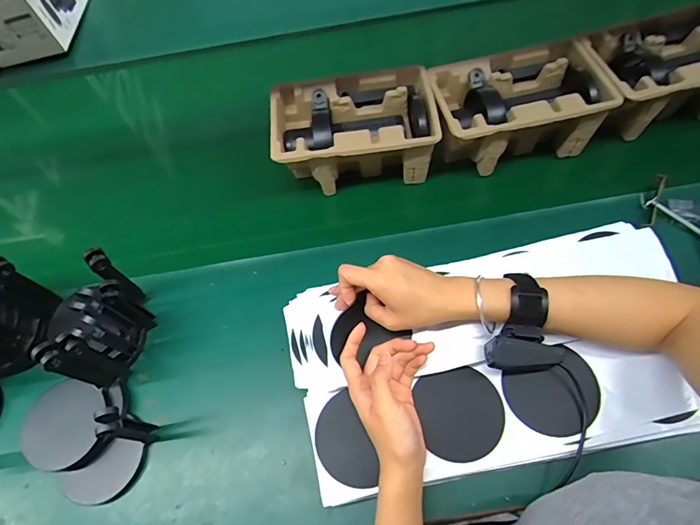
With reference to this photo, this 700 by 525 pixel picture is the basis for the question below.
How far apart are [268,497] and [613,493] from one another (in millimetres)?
336

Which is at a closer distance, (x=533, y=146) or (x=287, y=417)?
(x=287, y=417)

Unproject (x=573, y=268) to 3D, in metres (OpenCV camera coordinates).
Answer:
(0.271, 0.007, 0.506)

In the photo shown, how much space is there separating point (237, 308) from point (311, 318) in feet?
0.427

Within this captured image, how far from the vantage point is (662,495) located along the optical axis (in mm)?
259

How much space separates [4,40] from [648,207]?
1146 mm

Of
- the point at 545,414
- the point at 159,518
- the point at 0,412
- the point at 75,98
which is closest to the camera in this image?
the point at 545,414

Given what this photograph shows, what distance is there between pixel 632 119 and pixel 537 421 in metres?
0.441

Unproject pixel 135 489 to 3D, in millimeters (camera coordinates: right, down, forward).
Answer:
(-244, 258, 474)

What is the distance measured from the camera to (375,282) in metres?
0.405

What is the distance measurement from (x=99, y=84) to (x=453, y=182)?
82.6 cm

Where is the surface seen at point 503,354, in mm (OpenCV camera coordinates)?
(149, 89, 405)

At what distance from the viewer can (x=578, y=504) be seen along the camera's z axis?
28.6 centimetres

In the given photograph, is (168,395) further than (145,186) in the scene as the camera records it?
No

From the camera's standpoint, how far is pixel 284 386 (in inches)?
19.96

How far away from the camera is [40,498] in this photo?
1.568 feet

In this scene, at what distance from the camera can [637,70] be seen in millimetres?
584

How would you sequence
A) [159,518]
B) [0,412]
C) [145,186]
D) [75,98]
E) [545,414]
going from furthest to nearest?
[145,186] → [75,98] → [0,412] → [159,518] → [545,414]

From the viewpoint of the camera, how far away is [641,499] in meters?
0.263

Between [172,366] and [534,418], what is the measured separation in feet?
1.409

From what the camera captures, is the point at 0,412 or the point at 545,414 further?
the point at 0,412

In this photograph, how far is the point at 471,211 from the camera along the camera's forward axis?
672 millimetres

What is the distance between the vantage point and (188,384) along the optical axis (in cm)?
52.0
